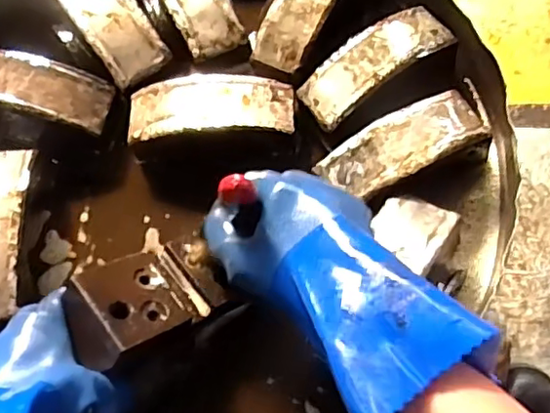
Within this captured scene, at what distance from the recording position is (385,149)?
1.760 ft

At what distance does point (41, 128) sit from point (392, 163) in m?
0.339

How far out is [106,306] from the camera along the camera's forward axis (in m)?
0.468

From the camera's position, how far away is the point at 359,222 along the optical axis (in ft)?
1.268

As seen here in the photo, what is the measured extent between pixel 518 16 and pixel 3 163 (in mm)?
896

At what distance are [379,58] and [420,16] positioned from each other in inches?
2.86

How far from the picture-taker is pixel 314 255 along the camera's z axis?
0.368 m

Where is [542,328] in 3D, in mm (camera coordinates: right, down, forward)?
(365, 166, 818)

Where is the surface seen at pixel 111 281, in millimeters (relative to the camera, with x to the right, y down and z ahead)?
(-127, 58, 484)

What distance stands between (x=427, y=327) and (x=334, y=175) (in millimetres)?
246

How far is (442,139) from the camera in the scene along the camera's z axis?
1.739ft

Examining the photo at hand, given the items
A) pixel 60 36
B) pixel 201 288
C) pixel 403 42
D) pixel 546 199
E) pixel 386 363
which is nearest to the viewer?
pixel 386 363

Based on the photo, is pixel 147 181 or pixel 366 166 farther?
pixel 147 181

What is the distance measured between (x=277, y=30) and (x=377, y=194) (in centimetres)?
20.2

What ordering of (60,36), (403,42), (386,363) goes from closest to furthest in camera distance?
1. (386,363)
2. (403,42)
3. (60,36)

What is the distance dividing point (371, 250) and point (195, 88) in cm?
30.0

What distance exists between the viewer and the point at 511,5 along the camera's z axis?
107.1 centimetres

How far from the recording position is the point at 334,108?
1.887 feet

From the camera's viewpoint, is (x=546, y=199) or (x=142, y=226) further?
(x=546, y=199)

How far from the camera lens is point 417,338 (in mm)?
325

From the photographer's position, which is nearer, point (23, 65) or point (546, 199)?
point (23, 65)

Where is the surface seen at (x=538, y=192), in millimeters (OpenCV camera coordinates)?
(392, -20, 882)

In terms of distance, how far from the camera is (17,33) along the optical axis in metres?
0.636
